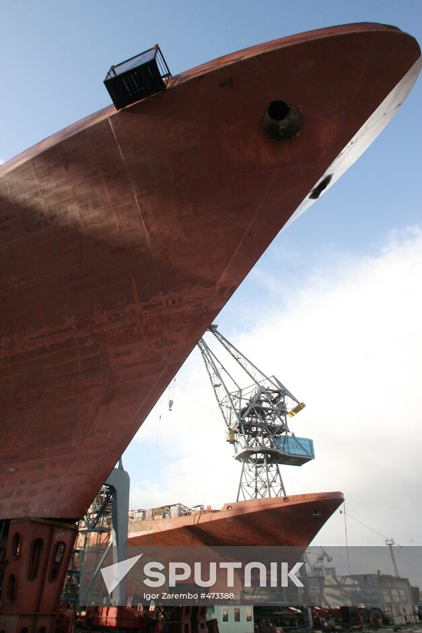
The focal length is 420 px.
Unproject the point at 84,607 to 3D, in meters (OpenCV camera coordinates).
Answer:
(-5.72, 13.13, 18.99)

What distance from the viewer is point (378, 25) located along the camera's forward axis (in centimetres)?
664

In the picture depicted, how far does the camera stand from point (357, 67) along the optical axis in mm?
6721

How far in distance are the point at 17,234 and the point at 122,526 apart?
48.1ft

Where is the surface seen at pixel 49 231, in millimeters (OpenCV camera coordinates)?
(-2862, -1496, 7551)

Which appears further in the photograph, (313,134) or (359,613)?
(359,613)

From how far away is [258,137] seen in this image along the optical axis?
7.10 metres

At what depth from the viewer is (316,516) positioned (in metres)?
20.9

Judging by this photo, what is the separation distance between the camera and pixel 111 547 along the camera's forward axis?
18153 mm

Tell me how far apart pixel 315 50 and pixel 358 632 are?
28.4 metres

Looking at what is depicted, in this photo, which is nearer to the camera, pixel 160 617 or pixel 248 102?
pixel 248 102

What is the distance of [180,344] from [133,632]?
12917mm

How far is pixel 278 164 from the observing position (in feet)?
23.3

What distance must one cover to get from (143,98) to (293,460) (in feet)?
94.7

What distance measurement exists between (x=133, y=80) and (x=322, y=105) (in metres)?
3.07

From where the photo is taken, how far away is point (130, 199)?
23.9 ft

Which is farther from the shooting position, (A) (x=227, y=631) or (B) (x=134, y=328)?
(A) (x=227, y=631)

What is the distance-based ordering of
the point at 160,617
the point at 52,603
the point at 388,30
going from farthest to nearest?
the point at 160,617, the point at 388,30, the point at 52,603

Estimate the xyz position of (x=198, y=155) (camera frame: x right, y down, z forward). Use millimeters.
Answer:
(-215, -2703, 7182)

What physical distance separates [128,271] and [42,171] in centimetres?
242

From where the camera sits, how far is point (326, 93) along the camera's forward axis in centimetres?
689

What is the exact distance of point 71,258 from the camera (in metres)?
7.42

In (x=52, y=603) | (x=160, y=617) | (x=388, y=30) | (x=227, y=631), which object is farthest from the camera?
(x=227, y=631)
